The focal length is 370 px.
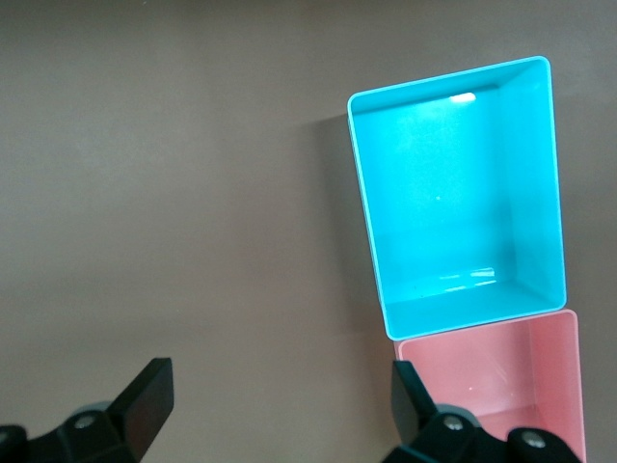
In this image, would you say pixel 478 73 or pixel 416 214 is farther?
pixel 416 214

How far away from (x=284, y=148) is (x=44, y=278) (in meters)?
0.429

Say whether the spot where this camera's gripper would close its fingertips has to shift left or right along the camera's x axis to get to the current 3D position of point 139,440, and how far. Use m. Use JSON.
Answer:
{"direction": "left", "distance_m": 0.045}

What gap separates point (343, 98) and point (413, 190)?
16.8 centimetres

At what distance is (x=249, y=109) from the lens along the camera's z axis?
1.761 feet

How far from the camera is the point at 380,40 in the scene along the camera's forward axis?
0.521 m

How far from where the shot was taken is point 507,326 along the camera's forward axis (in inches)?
23.38

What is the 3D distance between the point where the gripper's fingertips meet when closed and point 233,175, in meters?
0.429

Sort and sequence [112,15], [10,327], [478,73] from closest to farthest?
[478,73]
[112,15]
[10,327]

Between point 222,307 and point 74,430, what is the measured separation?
0.499 metres

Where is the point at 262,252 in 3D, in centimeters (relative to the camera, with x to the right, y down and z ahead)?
(-7.4, 2.9, 57.5)

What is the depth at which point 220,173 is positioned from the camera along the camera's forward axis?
0.553m

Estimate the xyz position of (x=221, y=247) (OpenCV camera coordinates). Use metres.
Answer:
(-0.138, 0.022, 0.573)

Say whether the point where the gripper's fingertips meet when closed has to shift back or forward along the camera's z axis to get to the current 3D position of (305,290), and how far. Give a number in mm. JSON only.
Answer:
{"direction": "forward", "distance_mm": 422}

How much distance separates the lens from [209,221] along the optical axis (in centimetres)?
56.6

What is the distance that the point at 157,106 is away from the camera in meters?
0.536

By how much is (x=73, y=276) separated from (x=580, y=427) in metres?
0.792

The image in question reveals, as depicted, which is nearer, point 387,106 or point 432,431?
point 432,431

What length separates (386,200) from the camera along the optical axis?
0.560 m

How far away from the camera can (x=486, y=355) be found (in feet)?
1.975

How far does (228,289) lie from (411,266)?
288mm

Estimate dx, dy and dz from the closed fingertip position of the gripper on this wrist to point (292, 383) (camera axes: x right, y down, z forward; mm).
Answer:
(-19, 188, 451)

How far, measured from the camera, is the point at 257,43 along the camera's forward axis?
52.1 cm

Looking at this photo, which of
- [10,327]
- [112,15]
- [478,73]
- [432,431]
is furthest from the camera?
[10,327]

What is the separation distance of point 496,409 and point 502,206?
341 millimetres

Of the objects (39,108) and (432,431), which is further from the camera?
(39,108)

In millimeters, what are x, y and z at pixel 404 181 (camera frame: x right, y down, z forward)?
(139, -76, 556)
